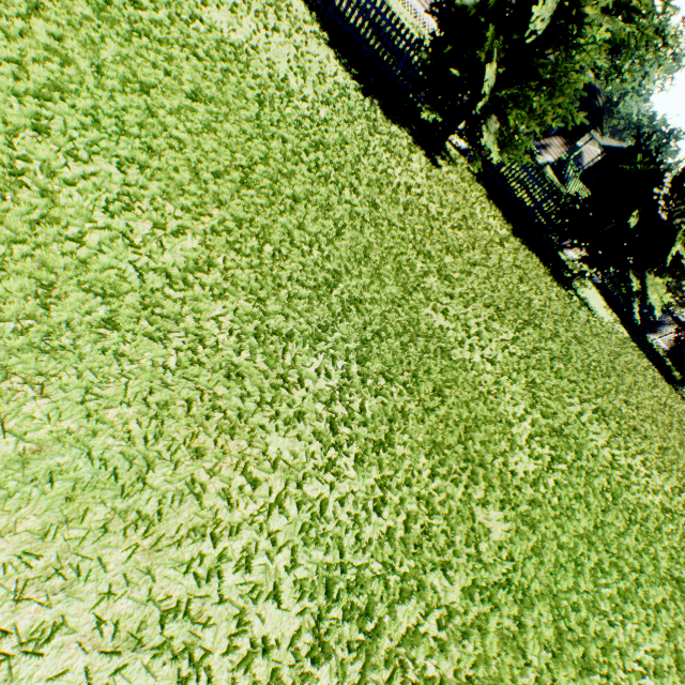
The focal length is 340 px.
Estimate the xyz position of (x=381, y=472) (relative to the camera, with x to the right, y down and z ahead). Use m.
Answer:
(0.37, 1.22, 3.21)

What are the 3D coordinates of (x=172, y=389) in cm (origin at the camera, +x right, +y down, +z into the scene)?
(-124, 34, 251)

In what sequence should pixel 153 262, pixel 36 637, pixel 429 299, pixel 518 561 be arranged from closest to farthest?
pixel 36 637
pixel 153 262
pixel 518 561
pixel 429 299

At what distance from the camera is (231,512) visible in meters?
2.33

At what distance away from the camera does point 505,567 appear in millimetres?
3613

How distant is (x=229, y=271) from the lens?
3.37 meters

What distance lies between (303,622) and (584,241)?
48.1 ft

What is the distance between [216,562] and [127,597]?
18.9 inches

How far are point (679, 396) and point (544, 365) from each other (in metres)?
13.5

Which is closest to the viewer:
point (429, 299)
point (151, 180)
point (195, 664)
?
point (195, 664)

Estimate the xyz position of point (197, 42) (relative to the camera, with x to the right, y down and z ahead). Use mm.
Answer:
(-2114, -4376, 4992)

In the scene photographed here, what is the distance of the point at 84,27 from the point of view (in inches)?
147

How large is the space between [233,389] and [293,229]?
235 centimetres

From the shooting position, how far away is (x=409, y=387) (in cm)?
411

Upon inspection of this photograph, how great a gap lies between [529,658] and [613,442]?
19.4 ft

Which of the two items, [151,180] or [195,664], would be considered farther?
[151,180]

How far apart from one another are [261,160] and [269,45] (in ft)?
13.1

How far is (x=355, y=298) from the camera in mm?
4332

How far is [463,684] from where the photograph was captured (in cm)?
271

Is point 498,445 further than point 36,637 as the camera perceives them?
Yes

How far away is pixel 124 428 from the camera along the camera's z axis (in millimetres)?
2215

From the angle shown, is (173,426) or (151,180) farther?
(151,180)

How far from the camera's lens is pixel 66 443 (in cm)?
201
